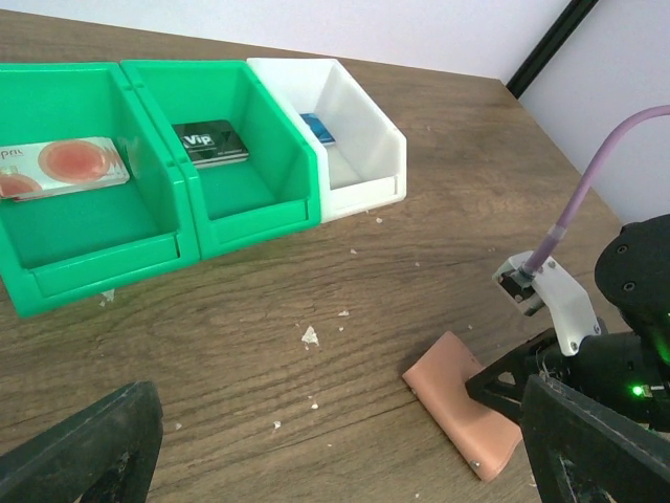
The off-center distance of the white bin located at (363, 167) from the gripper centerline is 2.8 centimeters right.
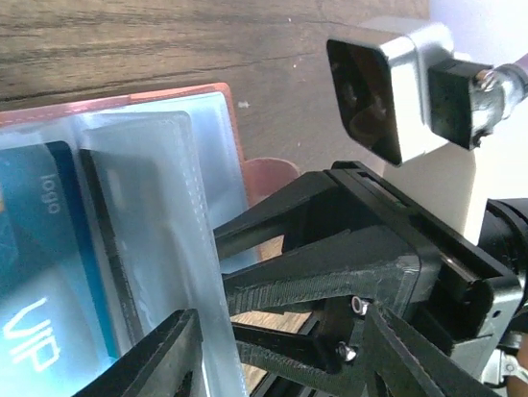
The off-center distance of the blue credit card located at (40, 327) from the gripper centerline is 6.9 centimeters left.
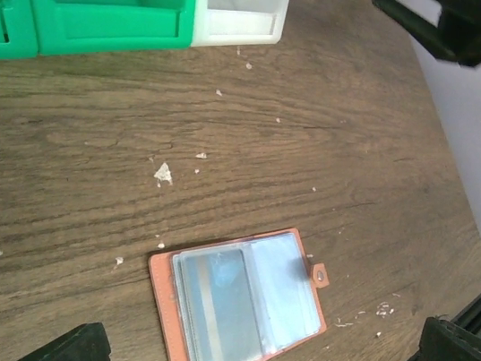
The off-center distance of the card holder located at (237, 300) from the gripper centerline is 2.1 centimeters left.
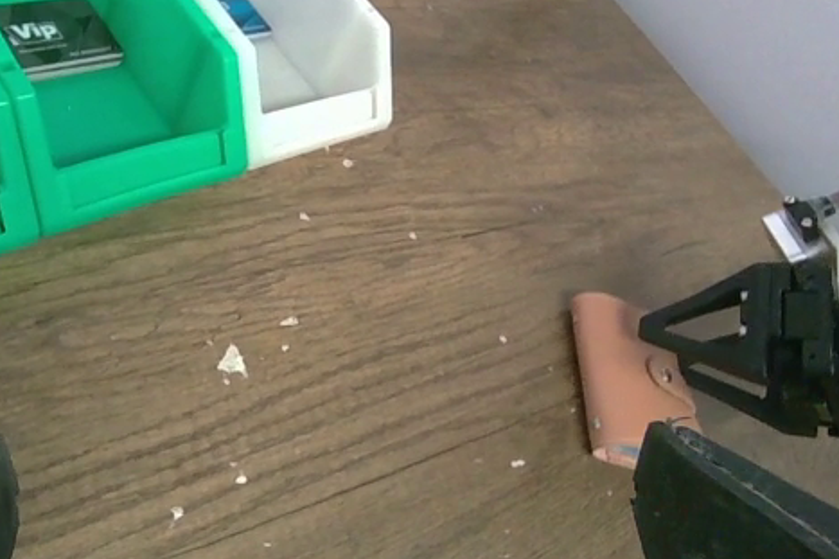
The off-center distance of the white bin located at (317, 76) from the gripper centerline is 0.4 centimeters left.
